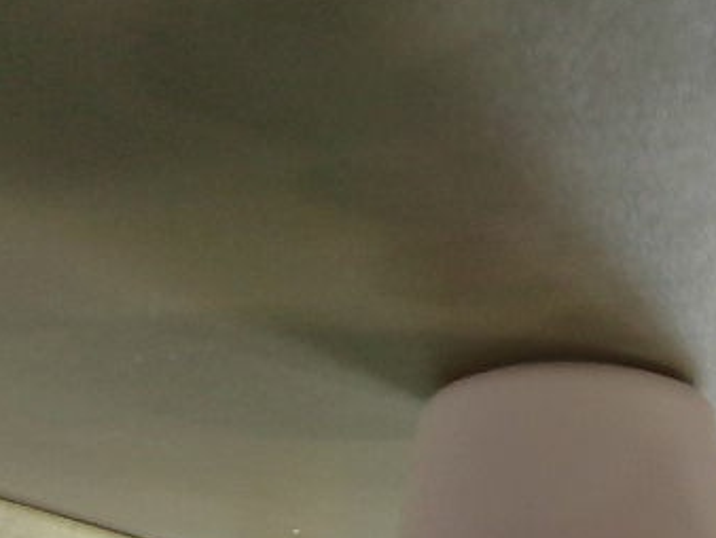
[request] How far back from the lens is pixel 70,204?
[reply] 133mm
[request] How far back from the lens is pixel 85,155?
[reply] 121mm
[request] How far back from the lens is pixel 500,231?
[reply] 128mm
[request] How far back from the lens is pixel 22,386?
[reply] 215mm
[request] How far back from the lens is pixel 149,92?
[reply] 106mm
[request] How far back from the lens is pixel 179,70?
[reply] 102mm
